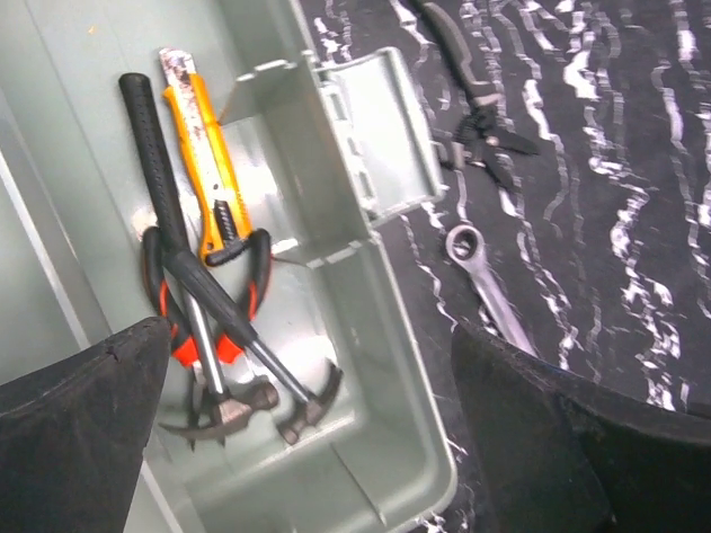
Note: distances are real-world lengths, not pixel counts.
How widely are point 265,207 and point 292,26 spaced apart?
136 millimetres

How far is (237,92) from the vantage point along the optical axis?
0.27m

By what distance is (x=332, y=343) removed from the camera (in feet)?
1.21

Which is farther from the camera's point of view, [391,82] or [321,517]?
[321,517]

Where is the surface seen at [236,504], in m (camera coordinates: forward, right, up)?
(0.338, -0.085, -0.169)

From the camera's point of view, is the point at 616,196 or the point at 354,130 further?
the point at 616,196

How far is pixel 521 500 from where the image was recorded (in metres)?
0.10

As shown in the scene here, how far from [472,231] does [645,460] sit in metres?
0.35

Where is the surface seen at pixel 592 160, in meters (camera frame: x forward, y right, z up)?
(0.450, 0.209, 0.094)

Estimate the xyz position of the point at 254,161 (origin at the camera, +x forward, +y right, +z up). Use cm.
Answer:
(34.3, -7.3, 7.5)

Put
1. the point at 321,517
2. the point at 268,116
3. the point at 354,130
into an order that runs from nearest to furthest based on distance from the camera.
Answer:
the point at 354,130 → the point at 321,517 → the point at 268,116

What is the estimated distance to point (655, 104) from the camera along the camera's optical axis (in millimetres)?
470

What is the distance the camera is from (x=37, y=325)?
19.1cm

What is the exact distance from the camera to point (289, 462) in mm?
360

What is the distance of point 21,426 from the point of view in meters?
0.07

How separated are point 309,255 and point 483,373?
0.20m

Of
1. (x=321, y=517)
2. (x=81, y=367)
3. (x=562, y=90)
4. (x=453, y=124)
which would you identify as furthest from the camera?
(x=562, y=90)

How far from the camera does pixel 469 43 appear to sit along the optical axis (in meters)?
0.40

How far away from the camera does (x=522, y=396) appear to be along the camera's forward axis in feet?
0.33

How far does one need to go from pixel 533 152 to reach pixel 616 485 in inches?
15.30

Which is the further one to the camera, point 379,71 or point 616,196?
point 616,196

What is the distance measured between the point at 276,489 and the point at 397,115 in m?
0.26

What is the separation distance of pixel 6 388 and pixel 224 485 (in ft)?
0.99
